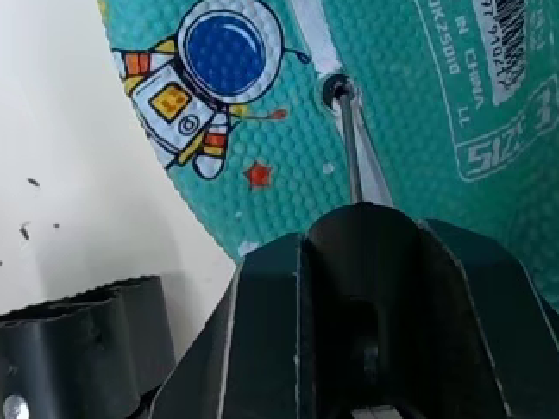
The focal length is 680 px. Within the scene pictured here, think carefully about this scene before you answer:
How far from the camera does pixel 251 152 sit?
0.120m

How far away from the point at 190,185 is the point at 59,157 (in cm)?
7.0

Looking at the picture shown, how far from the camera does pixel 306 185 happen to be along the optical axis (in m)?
0.119

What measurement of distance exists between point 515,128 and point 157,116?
0.061 metres

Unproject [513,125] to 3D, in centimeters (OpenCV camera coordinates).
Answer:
(3.8, -1.4, 10.8)

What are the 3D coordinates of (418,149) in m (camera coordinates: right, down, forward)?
(0.024, -0.011, 0.118)

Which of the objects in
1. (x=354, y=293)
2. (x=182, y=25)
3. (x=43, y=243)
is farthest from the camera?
(x=43, y=243)

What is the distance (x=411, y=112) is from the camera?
0.118 metres

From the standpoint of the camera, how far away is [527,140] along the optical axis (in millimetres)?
105

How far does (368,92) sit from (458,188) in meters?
0.023

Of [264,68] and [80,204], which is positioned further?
[80,204]

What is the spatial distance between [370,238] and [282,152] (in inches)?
1.41

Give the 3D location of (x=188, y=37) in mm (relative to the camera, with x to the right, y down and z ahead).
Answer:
(-16, -30, 117)

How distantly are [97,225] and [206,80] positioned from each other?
0.077 metres

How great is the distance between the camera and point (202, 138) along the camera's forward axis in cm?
12.0

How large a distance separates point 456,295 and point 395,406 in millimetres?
15

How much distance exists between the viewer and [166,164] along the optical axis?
123mm

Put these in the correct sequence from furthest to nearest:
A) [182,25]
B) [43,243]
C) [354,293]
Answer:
1. [43,243]
2. [182,25]
3. [354,293]

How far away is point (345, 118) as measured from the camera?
0.117m

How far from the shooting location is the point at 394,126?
119mm

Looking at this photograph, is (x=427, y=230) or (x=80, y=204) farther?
(x=80, y=204)

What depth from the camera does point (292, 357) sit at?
6.8 centimetres
